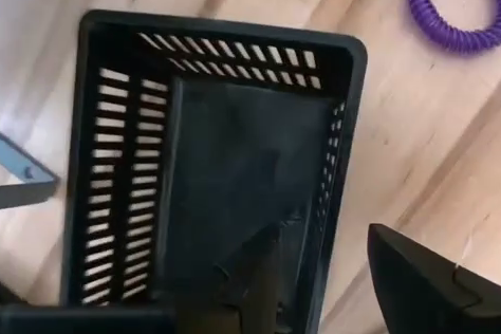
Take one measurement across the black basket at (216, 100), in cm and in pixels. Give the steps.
True size ≈ 10.5 cm
Opposite edges: (69, 152), (339, 203)
Apparent size = √((339 - 69)² + (203 - 152)²) = 275 px
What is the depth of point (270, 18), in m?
0.170
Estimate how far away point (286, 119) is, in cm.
17.2
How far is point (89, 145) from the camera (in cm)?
13.4
